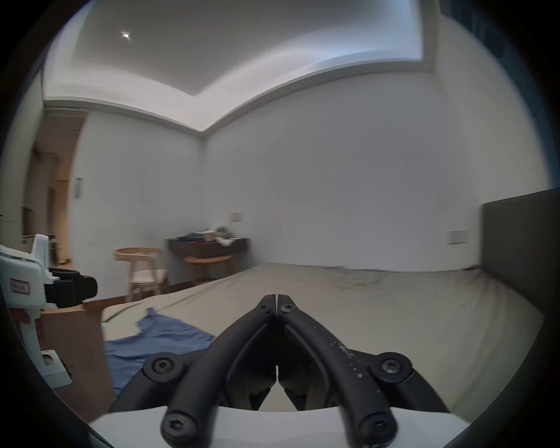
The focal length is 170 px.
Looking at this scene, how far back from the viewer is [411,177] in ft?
3.194

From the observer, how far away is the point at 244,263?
6.236ft

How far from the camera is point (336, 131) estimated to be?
1.264 meters

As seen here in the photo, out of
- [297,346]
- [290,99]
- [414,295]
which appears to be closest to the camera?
[297,346]

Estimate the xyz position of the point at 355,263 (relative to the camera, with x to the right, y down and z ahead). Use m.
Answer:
(0.612, 0.319, 1.244)

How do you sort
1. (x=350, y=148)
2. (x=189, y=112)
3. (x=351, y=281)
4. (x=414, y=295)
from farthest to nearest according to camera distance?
(x=189, y=112), (x=350, y=148), (x=351, y=281), (x=414, y=295)

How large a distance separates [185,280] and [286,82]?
2.781 meters

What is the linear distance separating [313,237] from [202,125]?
2370 mm

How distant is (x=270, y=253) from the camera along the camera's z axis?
1687mm

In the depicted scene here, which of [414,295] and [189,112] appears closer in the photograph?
[414,295]

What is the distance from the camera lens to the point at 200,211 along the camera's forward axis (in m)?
2.300

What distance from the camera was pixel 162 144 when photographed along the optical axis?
5.812 feet

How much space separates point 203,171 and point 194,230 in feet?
3.014

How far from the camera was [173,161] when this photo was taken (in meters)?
1.943

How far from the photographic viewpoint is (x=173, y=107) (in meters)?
1.680

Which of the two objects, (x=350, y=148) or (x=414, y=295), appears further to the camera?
(x=350, y=148)

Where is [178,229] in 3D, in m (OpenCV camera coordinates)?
(-1.397, 0.075, 2.009)

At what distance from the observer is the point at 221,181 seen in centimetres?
206.4

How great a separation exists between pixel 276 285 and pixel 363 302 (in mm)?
531

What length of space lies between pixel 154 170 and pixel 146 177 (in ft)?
0.494

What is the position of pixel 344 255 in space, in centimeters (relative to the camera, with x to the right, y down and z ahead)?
(53.3, 25.8, 129.3)

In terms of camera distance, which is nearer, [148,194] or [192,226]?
[148,194]

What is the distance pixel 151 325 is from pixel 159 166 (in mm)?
2098
